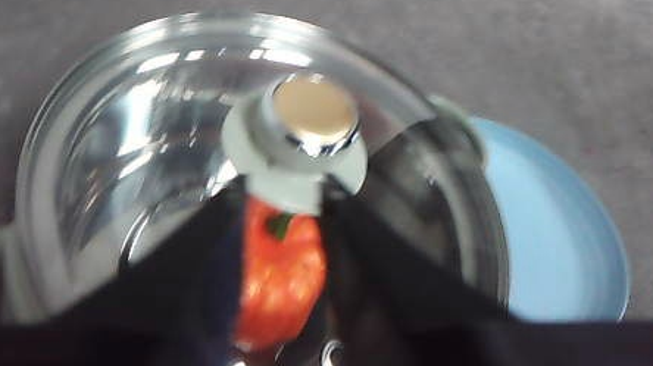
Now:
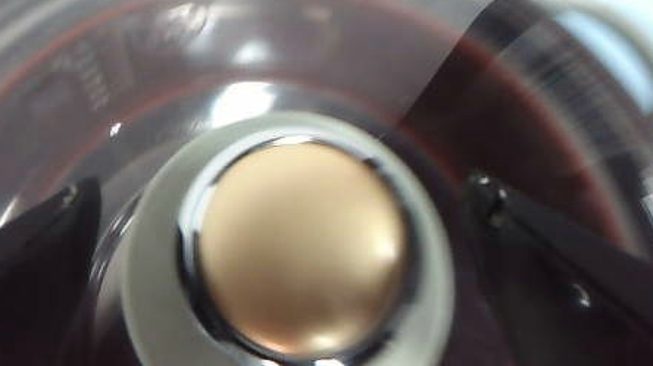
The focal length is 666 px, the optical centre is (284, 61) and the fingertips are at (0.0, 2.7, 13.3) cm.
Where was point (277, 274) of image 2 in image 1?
[308, 112]
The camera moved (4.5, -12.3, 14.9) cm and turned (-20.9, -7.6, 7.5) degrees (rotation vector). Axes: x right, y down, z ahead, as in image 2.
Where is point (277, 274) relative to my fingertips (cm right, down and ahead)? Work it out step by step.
Same point in image 1: (308, 112)
Lens distortion: small
With the camera's turn undone = (308, 112) rotated by (20.9, 7.6, -7.5) degrees = (391, -147)
Disparity in y = -147 - 274 = -421 px
Pixels from centre = -147 - 61 = -208 px
Depth = (focal length * move down - pixels from centre * move ahead) / disparity = (666 * (-12.3) - (-208) * 14.9) / (-421) = (-8191.8 - (-3099.2)) / (-421) = -5092.6 / (-421) = 12.1 cm
Right of the camera = (x - centre x) * depth / focal length = (277 - 284) * 12.1 / 666 = -0.1 cm
Down from the camera = (y - centre y) * depth / focal length = (274 - 61) * 12.1 / 666 = 3.9 cm
Offset = (right, down, depth) - fingertips = (-0.1, 3.9, 12.1) - (0.0, 2.7, 13.3) = (-0.1, 1.2, -1.2) cm
Is that point where the fingertips would close? yes
